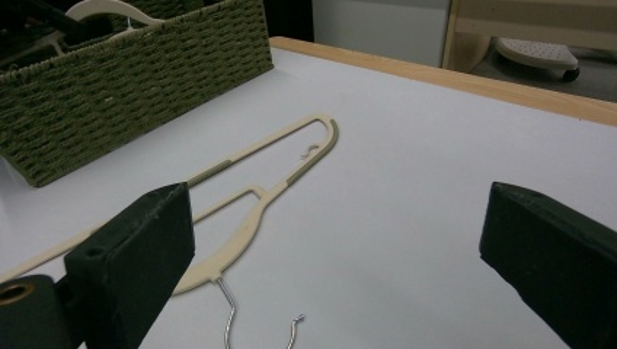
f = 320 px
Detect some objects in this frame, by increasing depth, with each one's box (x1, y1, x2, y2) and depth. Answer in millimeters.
- beige clothes hanger: [0, 115, 339, 294], 249 mm
- green woven basket: [0, 0, 274, 186], 346 mm

